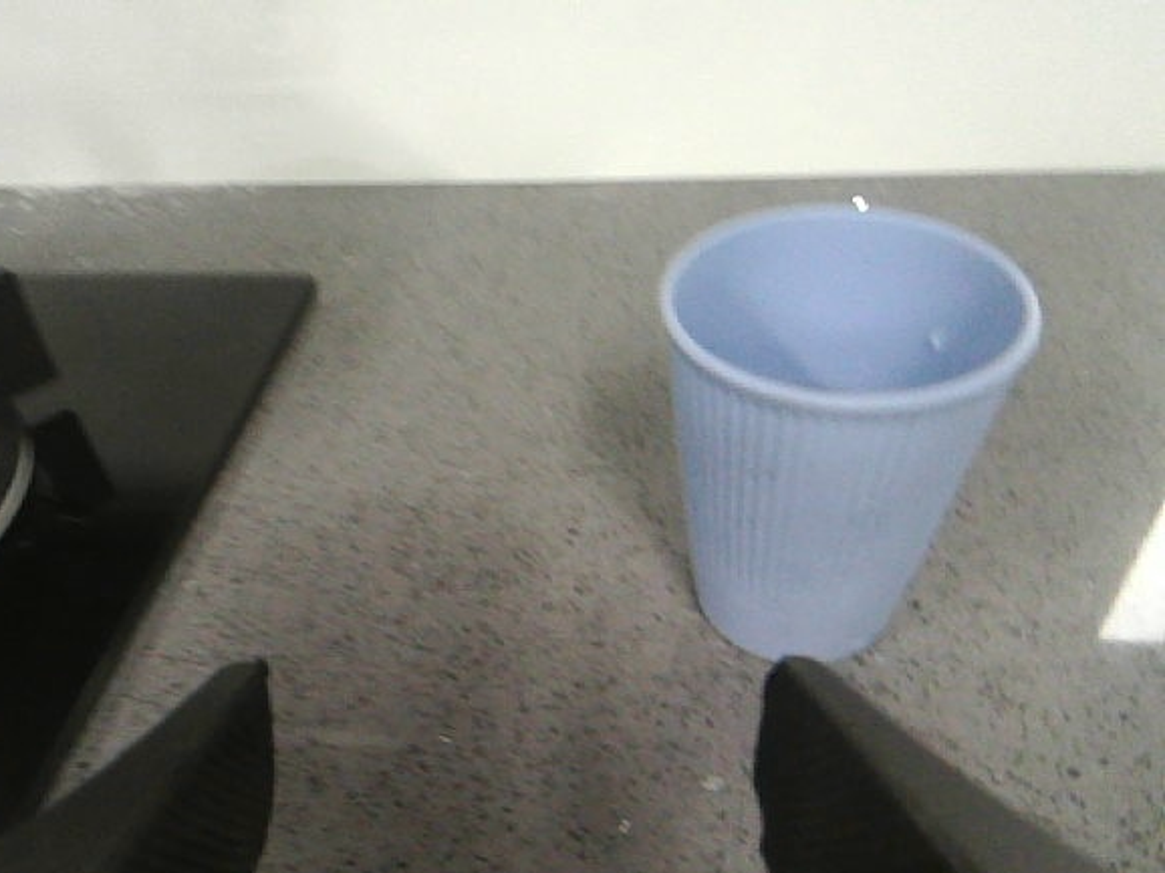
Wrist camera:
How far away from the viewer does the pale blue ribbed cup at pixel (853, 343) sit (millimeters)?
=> 265
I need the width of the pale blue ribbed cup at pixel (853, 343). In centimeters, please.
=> 6.8
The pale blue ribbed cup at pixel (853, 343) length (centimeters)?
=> 11.1
